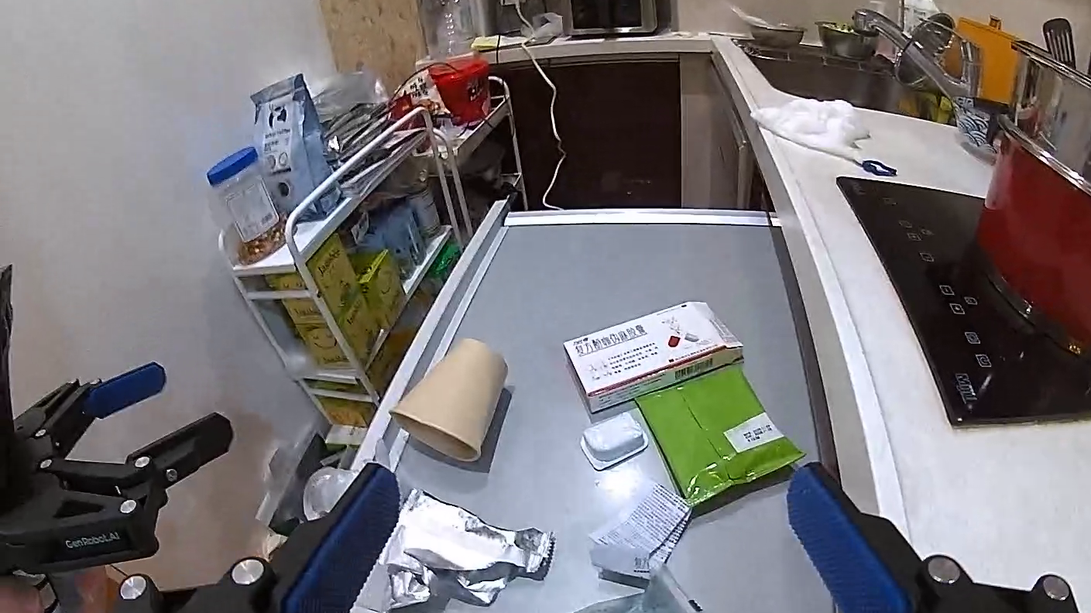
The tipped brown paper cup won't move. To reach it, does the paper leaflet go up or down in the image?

Up

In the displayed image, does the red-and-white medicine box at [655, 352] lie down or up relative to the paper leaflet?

Up

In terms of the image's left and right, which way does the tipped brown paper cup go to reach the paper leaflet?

Right

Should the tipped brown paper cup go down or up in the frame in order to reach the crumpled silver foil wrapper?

Down

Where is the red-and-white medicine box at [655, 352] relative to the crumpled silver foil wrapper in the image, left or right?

Right

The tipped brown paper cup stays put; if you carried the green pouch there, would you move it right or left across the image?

Left

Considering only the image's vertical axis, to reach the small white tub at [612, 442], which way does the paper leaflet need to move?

Up

